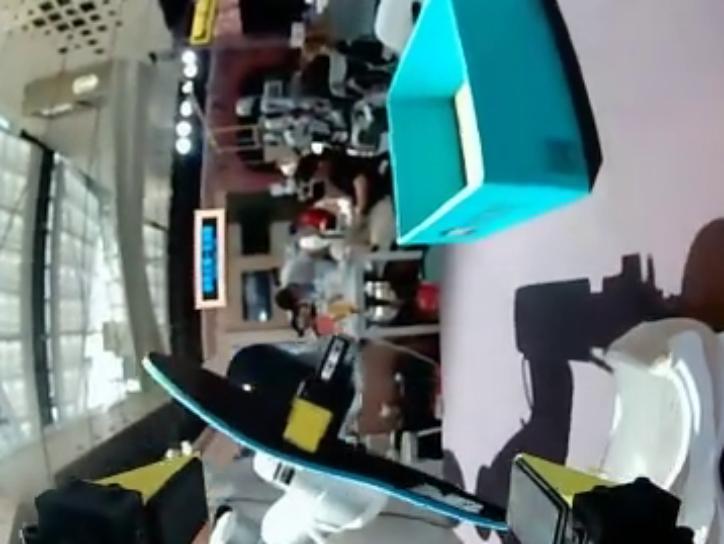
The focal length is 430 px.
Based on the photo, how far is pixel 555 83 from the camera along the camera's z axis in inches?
17.02

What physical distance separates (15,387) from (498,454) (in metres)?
5.855

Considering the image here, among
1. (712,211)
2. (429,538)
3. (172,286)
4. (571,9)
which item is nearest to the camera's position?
(712,211)

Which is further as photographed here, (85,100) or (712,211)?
(85,100)

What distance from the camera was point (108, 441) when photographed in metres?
5.219

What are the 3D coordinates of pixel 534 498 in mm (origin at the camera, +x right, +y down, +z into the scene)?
(44, 56, 89)

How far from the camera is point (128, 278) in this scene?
6124 mm

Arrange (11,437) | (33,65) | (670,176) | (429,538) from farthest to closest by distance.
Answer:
(33,65), (11,437), (429,538), (670,176)

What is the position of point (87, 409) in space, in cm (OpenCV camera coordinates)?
(-410.0, 196.8, 516.4)

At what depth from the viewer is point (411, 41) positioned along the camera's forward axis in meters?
0.589

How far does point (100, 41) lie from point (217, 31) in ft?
5.940

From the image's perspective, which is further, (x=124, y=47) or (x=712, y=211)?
(x=124, y=47)

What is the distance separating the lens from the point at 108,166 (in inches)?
220.82

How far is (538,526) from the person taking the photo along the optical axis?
0.276 ft

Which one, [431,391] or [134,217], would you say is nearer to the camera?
[431,391]

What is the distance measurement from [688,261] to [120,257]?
23.072ft

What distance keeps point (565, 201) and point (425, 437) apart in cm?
257.9

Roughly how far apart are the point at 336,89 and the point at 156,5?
11.797 feet

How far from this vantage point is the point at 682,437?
205 millimetres

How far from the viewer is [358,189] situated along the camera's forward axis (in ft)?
10.051

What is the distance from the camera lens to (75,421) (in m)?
4.831

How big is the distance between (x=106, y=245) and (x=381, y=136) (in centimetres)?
447.6

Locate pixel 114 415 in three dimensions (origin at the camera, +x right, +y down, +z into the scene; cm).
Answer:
(-389.9, 218.0, 559.7)
